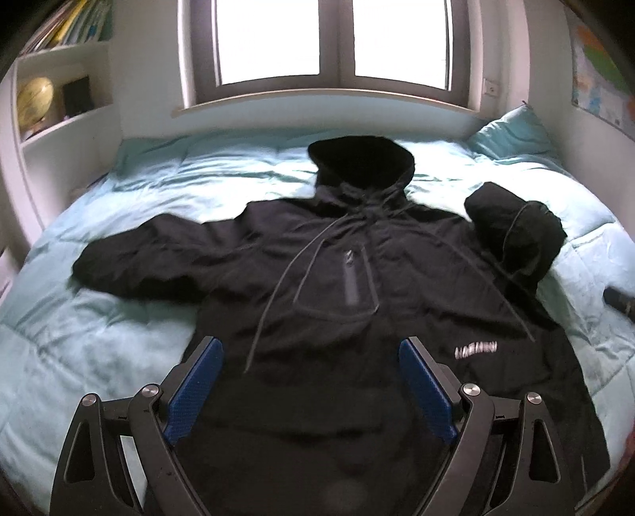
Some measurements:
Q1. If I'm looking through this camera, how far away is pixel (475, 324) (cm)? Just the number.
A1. 27.5

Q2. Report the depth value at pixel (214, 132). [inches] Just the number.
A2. 32.6

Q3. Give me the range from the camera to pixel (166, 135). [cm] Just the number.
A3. 80.8

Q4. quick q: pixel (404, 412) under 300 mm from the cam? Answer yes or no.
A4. yes

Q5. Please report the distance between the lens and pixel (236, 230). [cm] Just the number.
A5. 43.4

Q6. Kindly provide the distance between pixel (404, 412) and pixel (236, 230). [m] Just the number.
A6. 0.393

